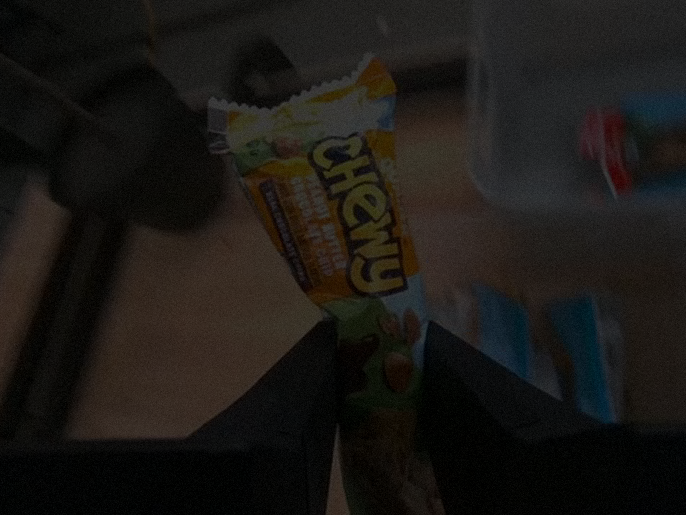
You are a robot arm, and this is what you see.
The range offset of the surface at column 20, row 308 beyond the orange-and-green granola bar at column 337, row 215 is 33.6 centimeters.
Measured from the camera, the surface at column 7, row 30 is 252.3 centimeters away.
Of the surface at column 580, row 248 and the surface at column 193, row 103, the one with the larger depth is the surface at column 193, row 103.
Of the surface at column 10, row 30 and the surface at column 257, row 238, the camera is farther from the surface at column 10, row 30.
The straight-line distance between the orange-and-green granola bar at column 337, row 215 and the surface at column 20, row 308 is 46.0 centimeters.
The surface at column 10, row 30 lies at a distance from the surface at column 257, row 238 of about 309.9 centimeters.
